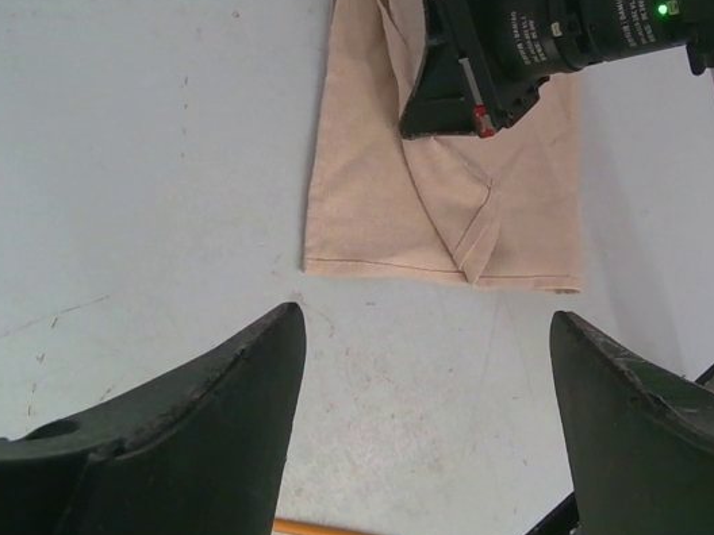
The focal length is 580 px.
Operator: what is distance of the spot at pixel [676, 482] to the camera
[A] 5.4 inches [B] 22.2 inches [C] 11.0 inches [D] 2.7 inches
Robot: D
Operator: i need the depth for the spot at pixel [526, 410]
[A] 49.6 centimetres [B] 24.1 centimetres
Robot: A
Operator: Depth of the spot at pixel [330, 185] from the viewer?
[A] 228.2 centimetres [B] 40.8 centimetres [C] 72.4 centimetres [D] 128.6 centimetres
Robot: B
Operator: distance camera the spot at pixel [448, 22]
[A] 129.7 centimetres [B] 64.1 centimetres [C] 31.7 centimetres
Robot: C
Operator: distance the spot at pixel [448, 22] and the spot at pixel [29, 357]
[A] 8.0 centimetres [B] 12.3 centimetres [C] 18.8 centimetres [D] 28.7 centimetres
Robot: D
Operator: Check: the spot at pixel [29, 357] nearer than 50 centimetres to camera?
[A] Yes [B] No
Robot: A
